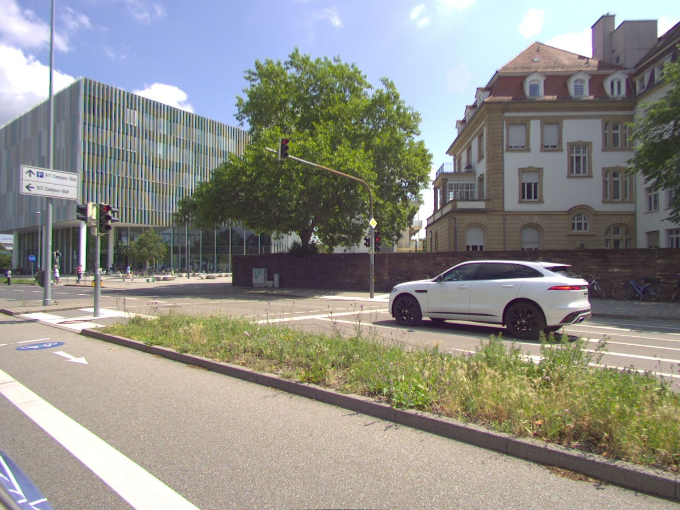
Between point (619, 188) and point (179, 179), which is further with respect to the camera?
point (179, 179)

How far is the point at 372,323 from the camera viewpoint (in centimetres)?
1098

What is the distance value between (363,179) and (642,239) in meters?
25.5

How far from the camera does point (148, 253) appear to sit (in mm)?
51265

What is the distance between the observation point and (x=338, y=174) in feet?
66.0

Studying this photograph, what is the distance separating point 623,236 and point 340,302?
29069 millimetres

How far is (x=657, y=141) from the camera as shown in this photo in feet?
59.6

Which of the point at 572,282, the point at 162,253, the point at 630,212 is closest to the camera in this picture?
the point at 572,282

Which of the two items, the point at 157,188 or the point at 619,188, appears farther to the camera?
the point at 157,188

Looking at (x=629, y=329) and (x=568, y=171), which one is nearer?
(x=629, y=329)

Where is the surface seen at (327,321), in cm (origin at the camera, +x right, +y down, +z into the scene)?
(-32, 172, 1126)

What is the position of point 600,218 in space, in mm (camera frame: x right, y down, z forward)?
(21897, -2991, 35574)

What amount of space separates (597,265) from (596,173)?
66.3 feet

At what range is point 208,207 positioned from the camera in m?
25.9

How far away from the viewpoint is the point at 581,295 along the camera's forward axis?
338 inches

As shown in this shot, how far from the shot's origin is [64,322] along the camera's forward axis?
1097 centimetres

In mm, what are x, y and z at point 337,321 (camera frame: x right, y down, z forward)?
(-57, 1718, 11243)

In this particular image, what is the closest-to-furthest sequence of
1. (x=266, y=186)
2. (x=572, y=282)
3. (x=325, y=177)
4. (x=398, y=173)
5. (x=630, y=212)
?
(x=572, y=282)
(x=325, y=177)
(x=266, y=186)
(x=398, y=173)
(x=630, y=212)

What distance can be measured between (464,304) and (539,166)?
31.2m

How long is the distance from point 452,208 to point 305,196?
13.7 m

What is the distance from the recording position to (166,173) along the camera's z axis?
7097 centimetres

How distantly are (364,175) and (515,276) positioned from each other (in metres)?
14.7

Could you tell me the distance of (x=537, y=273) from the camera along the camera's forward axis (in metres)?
8.82
